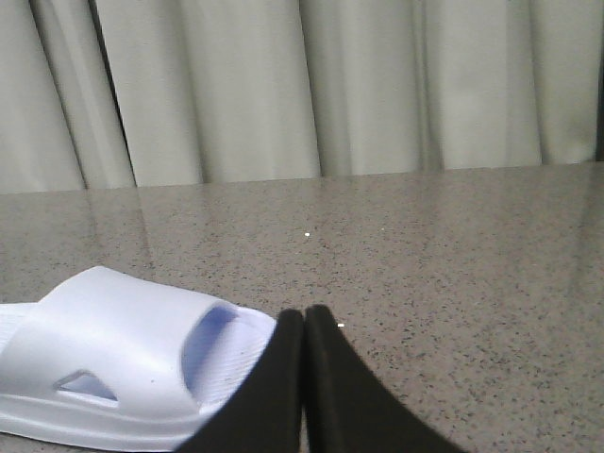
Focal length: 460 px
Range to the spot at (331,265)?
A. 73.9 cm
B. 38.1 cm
B.

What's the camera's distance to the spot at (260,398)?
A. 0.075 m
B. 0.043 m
A.

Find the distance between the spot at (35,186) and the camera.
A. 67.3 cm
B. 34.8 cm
A.

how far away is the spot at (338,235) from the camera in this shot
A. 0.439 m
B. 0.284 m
A.

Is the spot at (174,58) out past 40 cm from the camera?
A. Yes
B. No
A.

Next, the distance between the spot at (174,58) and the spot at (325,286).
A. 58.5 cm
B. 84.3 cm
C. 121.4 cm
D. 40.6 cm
D.

